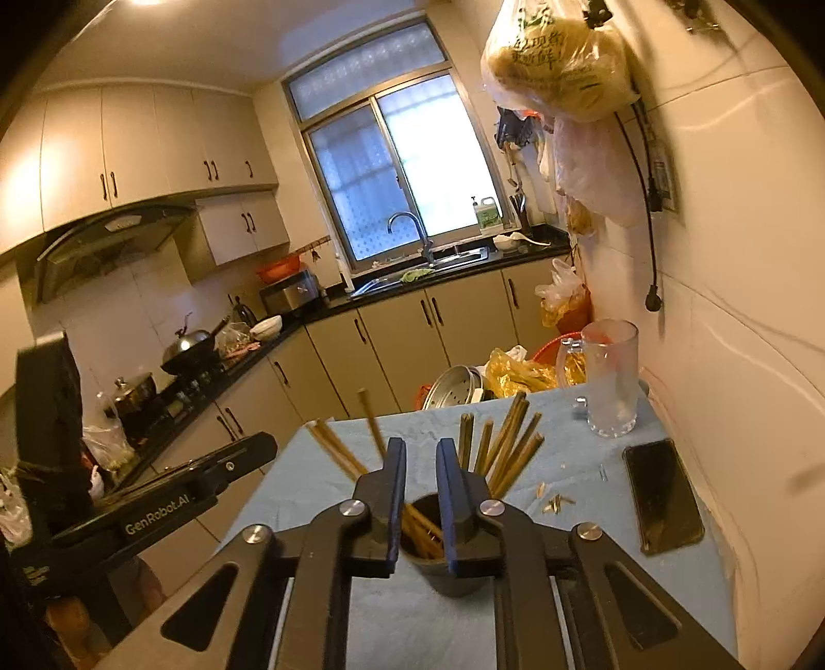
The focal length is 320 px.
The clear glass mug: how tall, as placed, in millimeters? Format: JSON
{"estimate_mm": 147}
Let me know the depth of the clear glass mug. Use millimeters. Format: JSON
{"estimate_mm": 329}
